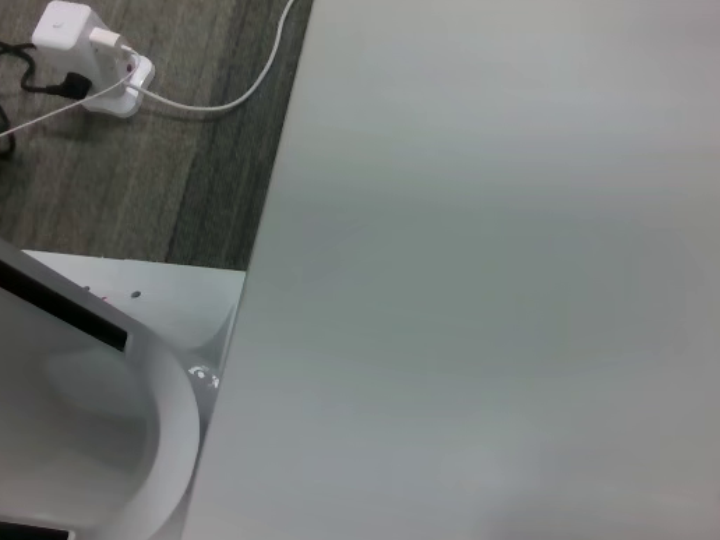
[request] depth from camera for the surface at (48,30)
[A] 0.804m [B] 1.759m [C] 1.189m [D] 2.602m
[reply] C
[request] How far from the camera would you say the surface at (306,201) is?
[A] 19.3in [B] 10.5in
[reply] B
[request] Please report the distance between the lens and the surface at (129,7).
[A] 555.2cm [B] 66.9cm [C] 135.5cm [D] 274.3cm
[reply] C
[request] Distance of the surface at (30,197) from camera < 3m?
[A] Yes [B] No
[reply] A
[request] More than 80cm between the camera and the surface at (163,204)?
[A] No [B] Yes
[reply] B
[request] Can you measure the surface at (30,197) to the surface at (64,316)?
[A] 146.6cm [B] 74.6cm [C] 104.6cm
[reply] B
